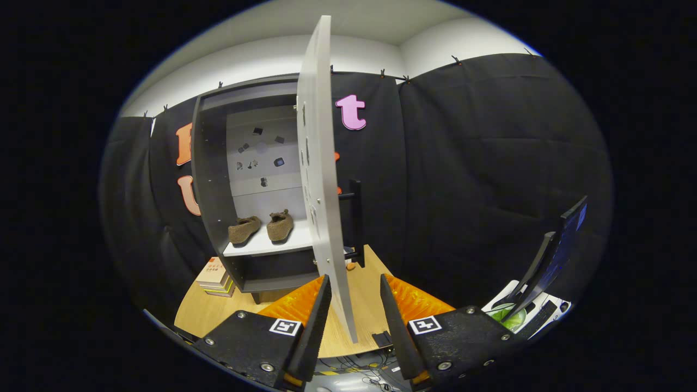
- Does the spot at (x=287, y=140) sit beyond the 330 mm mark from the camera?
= Yes.
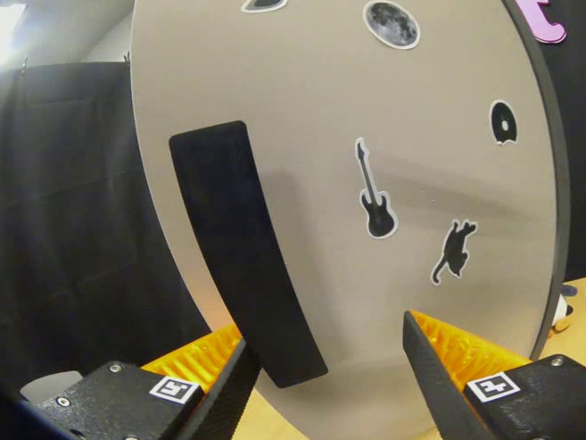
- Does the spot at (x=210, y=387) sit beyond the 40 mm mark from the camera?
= Yes.
